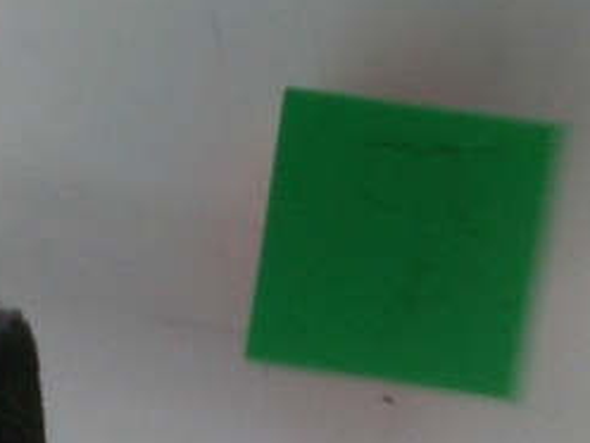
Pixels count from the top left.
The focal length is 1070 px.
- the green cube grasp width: 5 centimetres
